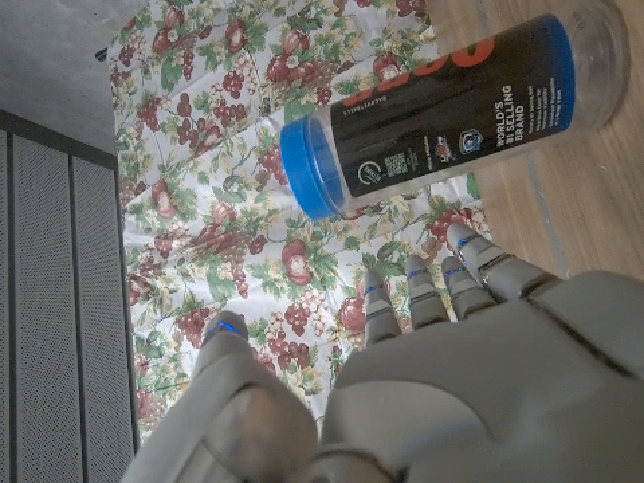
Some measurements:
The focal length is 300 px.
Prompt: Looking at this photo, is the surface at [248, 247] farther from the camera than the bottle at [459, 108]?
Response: yes

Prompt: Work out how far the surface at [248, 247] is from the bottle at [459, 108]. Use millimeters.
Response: 581

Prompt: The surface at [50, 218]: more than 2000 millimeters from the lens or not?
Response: no

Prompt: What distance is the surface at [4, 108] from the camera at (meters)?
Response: 1.298

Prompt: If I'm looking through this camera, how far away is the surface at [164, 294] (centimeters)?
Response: 77.6

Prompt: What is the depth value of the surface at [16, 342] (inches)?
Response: 43.8

